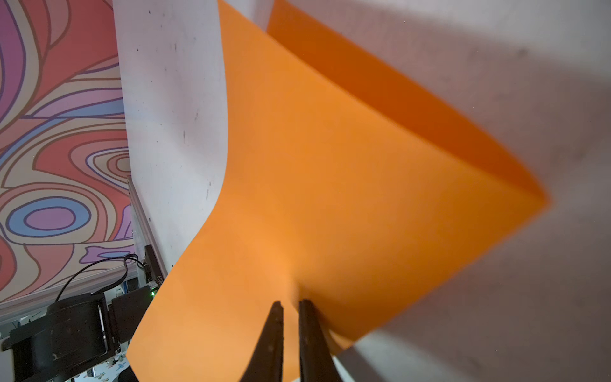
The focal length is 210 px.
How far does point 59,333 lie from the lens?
26.6 cm

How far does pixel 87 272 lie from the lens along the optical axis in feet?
1.874

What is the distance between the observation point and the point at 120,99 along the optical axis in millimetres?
444

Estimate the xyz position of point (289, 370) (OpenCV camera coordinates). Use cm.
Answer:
(-0.3, 8.4, 10.7)

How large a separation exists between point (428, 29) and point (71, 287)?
2.721ft

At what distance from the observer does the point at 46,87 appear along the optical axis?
377 mm

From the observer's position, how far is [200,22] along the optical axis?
124mm

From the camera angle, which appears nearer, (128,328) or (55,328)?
(55,328)

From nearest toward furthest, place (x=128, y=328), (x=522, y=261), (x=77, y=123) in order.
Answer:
(x=522, y=261) < (x=128, y=328) < (x=77, y=123)

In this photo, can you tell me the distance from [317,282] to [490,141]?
7.1 cm

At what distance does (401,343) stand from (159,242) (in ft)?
1.212

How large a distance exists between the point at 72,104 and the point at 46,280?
0.421 metres

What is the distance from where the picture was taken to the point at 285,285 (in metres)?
0.104

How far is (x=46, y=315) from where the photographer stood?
0.266 m

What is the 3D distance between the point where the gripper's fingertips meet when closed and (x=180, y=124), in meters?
0.165

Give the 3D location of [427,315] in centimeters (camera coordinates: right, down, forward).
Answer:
(3.7, 3.3, 6.0)

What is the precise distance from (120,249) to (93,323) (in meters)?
0.377

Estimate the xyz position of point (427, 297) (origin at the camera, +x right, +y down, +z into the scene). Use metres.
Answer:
(0.037, 0.028, 0.060)

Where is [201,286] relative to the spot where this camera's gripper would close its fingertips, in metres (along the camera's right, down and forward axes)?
(-0.069, 0.015, 0.062)

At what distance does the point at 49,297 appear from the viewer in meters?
0.528

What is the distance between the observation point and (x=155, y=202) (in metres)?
0.319

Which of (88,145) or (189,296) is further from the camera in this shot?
(88,145)

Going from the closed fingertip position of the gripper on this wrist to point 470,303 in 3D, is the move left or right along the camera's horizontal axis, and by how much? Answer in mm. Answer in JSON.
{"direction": "right", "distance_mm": 42}

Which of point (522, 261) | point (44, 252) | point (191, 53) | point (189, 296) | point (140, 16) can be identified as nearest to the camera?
point (522, 261)

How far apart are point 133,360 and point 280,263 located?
0.694ft

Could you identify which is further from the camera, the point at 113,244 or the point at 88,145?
the point at 113,244

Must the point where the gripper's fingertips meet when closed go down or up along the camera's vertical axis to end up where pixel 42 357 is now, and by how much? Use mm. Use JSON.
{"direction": "down", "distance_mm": 132}
